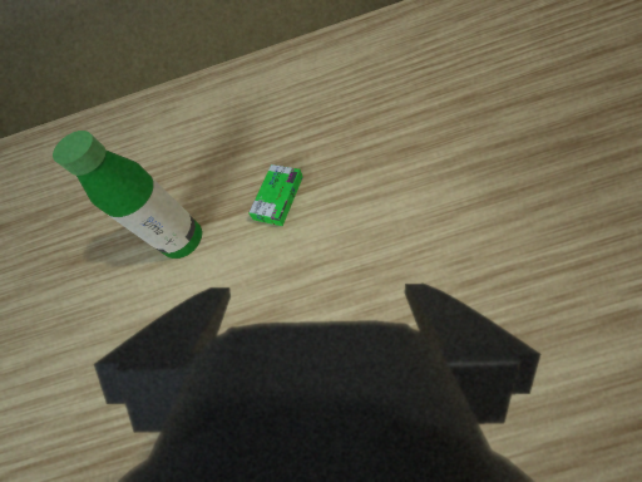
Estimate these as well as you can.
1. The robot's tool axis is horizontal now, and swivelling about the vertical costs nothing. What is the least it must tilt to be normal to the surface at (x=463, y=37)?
Approx. 90 degrees.
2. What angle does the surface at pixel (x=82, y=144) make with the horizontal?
Approx. 1 degree.
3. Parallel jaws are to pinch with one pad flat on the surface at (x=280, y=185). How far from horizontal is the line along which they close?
Approx. 90 degrees.
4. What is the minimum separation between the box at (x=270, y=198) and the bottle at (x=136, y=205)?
Approx. 5.6 cm.
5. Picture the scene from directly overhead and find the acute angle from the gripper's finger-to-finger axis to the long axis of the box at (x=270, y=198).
Approx. 70 degrees.
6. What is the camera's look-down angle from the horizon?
Approx. 61 degrees.
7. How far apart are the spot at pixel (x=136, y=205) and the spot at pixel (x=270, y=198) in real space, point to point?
Approx. 12.1 cm.
